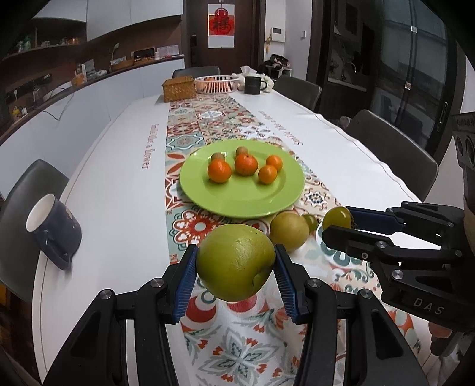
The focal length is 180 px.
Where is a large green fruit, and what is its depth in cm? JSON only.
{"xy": [236, 261], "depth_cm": 9.1}
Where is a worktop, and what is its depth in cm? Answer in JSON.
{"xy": [119, 184], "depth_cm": 32.0}
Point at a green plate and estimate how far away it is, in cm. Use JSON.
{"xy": [237, 202], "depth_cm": 27.4}
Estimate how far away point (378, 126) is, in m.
0.429
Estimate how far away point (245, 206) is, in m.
0.262
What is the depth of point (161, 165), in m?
0.361
